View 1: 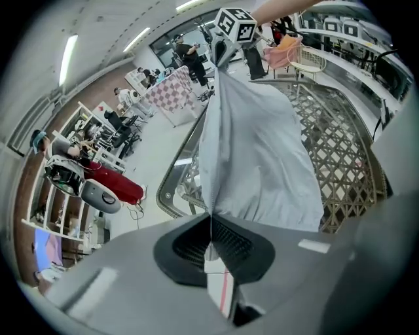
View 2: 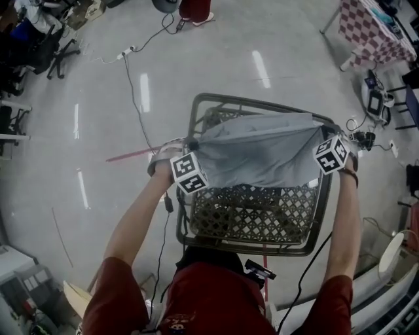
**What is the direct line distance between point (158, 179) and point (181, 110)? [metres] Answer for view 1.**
Approx. 1.21 metres.

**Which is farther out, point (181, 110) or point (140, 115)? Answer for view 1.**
Point (140, 115).

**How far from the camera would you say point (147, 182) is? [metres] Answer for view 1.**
Approx. 1.42 metres.

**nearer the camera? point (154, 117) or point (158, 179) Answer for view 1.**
Point (158, 179).

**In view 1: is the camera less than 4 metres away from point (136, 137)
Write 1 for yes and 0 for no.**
1

